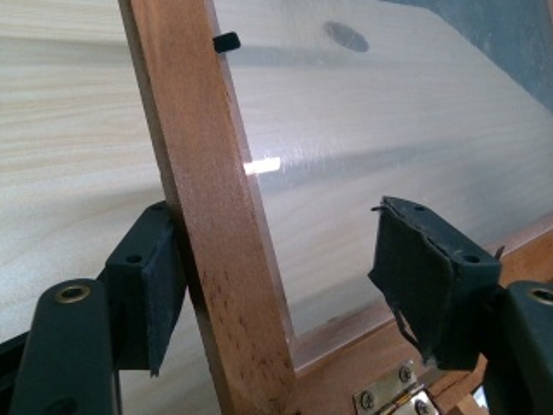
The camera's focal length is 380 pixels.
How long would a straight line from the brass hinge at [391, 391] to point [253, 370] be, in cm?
3.7 cm.

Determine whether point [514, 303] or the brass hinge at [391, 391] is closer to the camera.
Point [514, 303].

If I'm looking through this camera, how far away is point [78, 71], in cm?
19.8 cm.

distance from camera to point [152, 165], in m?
0.180 m.

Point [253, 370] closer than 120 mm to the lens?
Yes.

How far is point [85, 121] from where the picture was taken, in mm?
179 mm.

